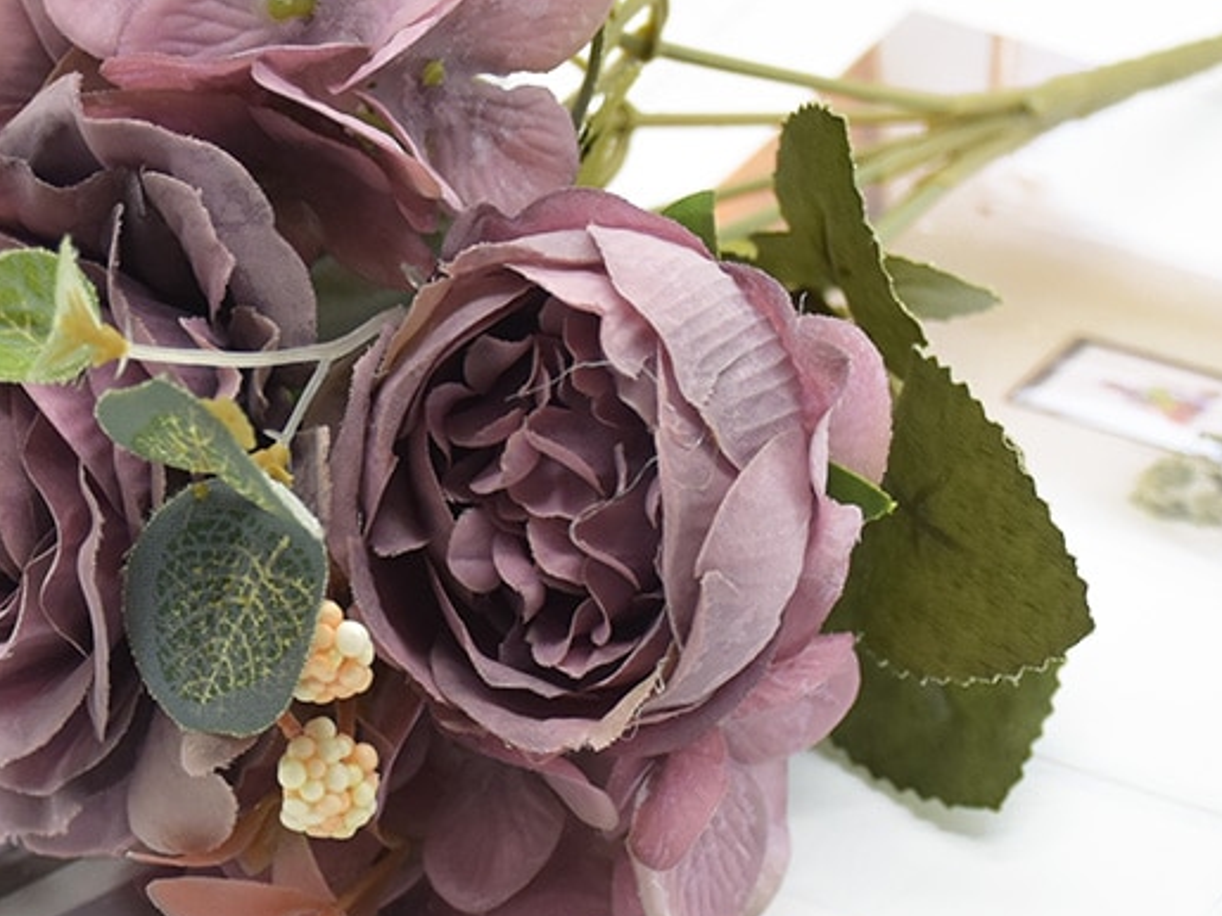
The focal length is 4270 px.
### Need depth of the green leaf at <959, 549> from the camera. Report lengths in cm.
48.3cm

